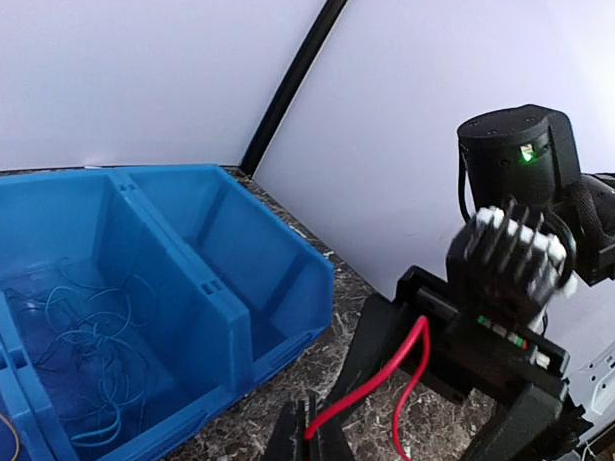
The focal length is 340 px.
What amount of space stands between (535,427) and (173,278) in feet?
0.827

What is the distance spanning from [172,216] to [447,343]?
1.151ft

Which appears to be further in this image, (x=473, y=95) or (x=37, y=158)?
(x=473, y=95)

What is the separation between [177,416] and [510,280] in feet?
0.713

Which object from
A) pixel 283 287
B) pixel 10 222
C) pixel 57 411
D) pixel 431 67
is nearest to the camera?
pixel 57 411

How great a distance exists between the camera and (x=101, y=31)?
1.210ft

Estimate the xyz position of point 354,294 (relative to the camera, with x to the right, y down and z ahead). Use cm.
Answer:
(7.8, 10.6, 55.9)

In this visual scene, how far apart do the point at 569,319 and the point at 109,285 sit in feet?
2.318

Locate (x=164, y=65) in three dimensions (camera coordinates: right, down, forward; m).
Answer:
(-0.236, -0.274, 0.490)

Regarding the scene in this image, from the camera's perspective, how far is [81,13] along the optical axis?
0.327 meters

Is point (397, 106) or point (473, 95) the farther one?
point (397, 106)

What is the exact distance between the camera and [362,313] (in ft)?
0.545

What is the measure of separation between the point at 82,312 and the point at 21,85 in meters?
0.330

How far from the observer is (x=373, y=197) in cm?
67.3

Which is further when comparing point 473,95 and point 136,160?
point 136,160

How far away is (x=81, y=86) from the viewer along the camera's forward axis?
15.76 inches

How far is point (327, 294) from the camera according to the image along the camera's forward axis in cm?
36.1

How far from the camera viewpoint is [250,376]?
0.253 metres

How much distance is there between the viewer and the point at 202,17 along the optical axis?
476 millimetres

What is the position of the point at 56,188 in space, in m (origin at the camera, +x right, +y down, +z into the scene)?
(-0.223, -0.038, 0.247)

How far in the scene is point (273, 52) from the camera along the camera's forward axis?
0.649m

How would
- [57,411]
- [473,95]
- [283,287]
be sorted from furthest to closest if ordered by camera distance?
[473,95] > [283,287] > [57,411]

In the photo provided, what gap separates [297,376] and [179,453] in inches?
6.46
